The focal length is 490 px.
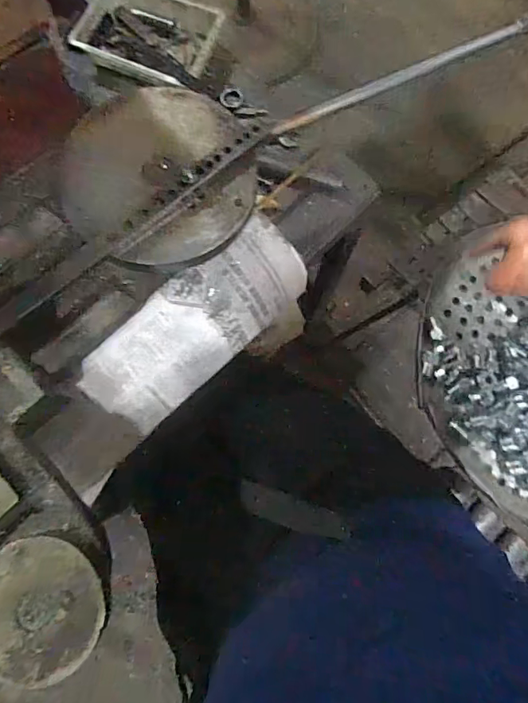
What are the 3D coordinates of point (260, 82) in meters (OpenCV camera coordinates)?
(-0.011, -0.909, 1.574)

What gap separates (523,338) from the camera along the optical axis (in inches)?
23.28

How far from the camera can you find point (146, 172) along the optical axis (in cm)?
46.5

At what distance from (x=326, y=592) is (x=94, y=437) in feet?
0.99

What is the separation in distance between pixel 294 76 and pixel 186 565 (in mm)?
1526

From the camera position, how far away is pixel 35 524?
40.6 cm

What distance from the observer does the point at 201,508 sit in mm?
621

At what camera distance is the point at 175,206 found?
0.46 m

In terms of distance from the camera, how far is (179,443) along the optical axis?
66.2 centimetres

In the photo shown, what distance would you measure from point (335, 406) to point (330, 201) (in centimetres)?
27.1

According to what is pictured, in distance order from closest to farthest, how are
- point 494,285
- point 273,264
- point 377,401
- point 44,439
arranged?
point 494,285, point 44,439, point 273,264, point 377,401

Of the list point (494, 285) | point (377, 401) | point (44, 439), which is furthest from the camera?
point (377, 401)

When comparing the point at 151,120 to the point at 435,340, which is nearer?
the point at 151,120

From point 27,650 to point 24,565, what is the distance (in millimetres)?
58

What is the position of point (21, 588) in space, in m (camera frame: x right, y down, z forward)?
(-0.180, 0.175, 0.375)

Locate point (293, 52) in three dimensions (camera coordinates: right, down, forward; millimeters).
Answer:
(95, -969, 1506)

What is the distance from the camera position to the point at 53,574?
375 millimetres

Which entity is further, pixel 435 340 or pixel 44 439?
pixel 435 340

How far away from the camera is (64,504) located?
41.5cm

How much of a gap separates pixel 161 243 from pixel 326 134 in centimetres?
91.2

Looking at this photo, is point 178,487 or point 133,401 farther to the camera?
point 178,487

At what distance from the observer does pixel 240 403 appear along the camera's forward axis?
660mm

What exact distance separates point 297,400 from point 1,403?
1.190 ft
